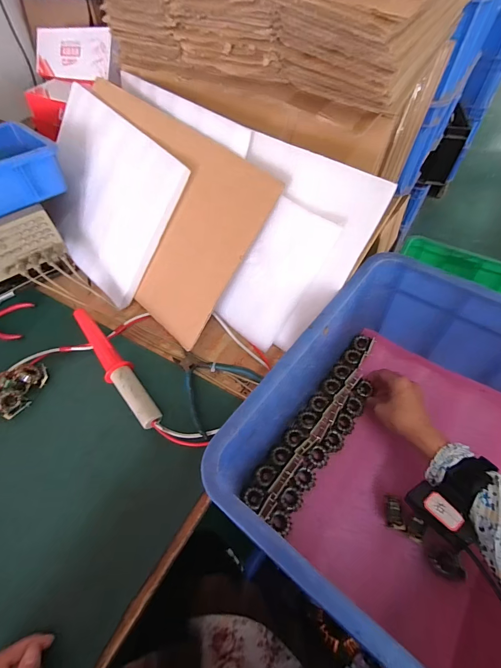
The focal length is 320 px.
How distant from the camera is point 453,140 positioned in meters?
1.165

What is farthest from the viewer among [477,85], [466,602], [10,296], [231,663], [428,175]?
[477,85]

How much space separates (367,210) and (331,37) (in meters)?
0.185

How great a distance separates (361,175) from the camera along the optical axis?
394mm

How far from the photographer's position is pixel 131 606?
340 millimetres

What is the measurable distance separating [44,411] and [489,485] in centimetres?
57.7

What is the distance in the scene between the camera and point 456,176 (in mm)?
2075

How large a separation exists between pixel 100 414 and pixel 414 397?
447mm

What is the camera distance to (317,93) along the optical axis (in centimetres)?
43.3

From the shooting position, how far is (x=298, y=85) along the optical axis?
0.434 metres

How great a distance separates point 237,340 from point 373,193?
29.0 cm

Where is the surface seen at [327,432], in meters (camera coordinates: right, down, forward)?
(0.118, 0.151, 0.492)

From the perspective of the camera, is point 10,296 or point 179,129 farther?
point 10,296

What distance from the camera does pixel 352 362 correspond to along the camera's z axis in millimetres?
564

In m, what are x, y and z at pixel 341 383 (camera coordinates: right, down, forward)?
(0.153, 0.083, 0.539)

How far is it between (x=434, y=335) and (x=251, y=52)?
477 mm

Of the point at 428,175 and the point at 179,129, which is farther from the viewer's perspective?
the point at 428,175

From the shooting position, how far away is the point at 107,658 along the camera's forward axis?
318 mm

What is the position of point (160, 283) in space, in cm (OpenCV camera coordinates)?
(-14.8, -8.3, 53.1)

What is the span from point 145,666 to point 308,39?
753 millimetres

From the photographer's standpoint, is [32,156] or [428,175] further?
[428,175]

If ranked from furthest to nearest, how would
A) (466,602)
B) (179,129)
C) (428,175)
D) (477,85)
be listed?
1. (477,85)
2. (428,175)
3. (179,129)
4. (466,602)

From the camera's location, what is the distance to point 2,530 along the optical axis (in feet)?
1.250
